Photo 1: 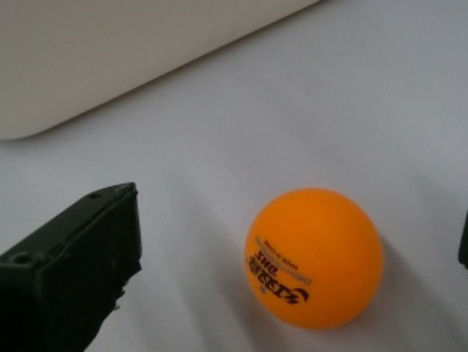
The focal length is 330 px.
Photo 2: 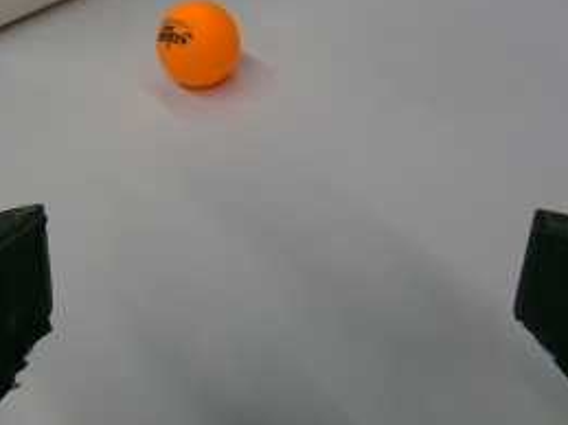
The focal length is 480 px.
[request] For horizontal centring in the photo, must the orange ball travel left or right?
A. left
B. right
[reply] B
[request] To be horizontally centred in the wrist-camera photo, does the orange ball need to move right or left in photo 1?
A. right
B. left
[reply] B
